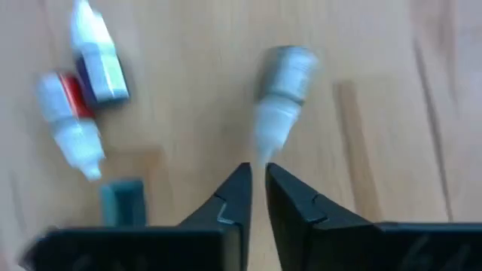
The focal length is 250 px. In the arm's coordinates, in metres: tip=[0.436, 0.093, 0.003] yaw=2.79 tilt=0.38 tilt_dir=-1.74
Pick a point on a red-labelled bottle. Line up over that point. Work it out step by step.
Red-labelled bottle: at (65, 113)
Where the gripper would land: (263, 173)
Gap right in the image ≈ -0.084 m
Gap up in the image ≈ 0.028 m
Image right, in the arm's axes = (cos(yaw), sin(yaw)) = (cos(2.79), sin(2.79)) = (-0.939, 0.344)
Image up, in the arm's axes = (-sin(yaw), cos(yaw)) = (-0.344, -0.939)
Move = gap right · image right + gap up · image up = -0.084 · (-0.939, 0.344) + 0.028 · (-0.344, -0.939) = (0.069, -0.055) m
Target = tip + move = (0.436, 0.093) + (0.069, -0.055) = (0.505, 0.038) m
Distance to move = √(0.069² + (-0.055)²) = 0.088 m
Lined up before moving (within 0.02 m)? 0.088 ≥ 0.02, so no
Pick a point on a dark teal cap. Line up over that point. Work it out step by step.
Dark teal cap: at (123, 202)
Where the gripper would land: (263, 173)
Gap right in the image ≈ -0.062 m
Gap up in the image ≈ -0.012 m
Image right, in the arm's axes = (cos(yaw), sin(yaw)) = (cos(2.79), sin(2.79)) = (-0.939, 0.344)
Image up, in the arm's axes = (-sin(yaw), cos(yaw)) = (-0.344, -0.939)
Move = gap right · image right + gap up · image up = -0.062 · (-0.939, 0.344) + (-0.012) · (-0.344, -0.939) = (0.062, -0.010) m
Target = tip + move = (0.436, 0.093) + (0.062, -0.010) = (0.498, 0.083) m
Distance to move = √(0.062² + (-0.010)²) = 0.063 m
Lined up before moving (within 0.02 m)? 0.063 ≥ 0.02, so no
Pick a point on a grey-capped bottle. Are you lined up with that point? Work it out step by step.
Grey-capped bottle: at (285, 75)
Where the gripper would land: (263, 173)
Gap right in the image ≈ 0.010 m
Gap up in the image ≈ 0.046 m
Image right, in the arm's axes = (cos(yaw), sin(yaw)) = (cos(2.79), sin(2.79)) = (-0.939, 0.344)
Image up, in the arm's axes = (-sin(yaw), cos(yaw)) = (-0.344, -0.939)
Move = gap right · image right + gap up · image up = 0.010 · (-0.939, 0.344) + 0.046 · (-0.344, -0.939) = (-0.025, -0.040) m
Target = tip + move = (0.436, 0.093) + (-0.025, -0.040) = (0.411, 0.053) m
Distance to move = √((-0.025)² + (-0.040)²) = 0.047 m
Lined up (within 0.02 m)? 0.047 ≥ 0.02, so no
